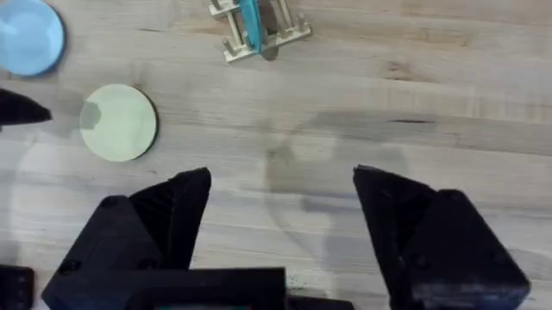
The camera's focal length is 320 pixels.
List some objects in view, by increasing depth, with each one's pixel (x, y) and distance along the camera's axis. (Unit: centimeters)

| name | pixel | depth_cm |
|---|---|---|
| blue plate | [249, 29] | 39.2 |
| blue plate | [32, 34] | 46.7 |
| pale green plate | [118, 122] | 47.3 |

